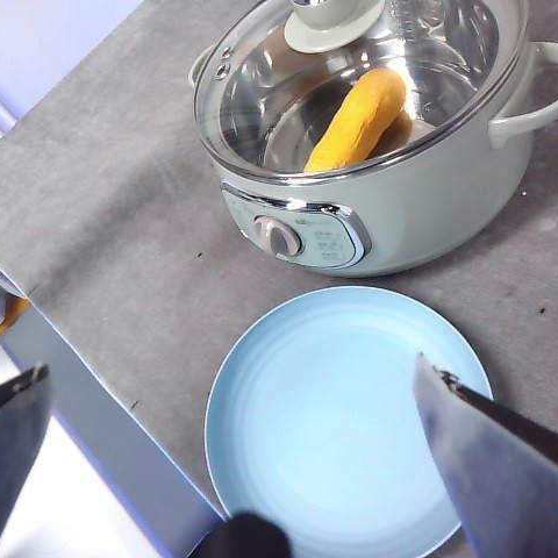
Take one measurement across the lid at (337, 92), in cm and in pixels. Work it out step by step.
Actual size ≈ 22.6 cm
Edges: (195, 92), (493, 92)
Size in pixels = 493 − 195 = 298 px
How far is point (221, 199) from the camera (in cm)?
55.7
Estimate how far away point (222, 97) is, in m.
0.441
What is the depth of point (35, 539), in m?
0.474
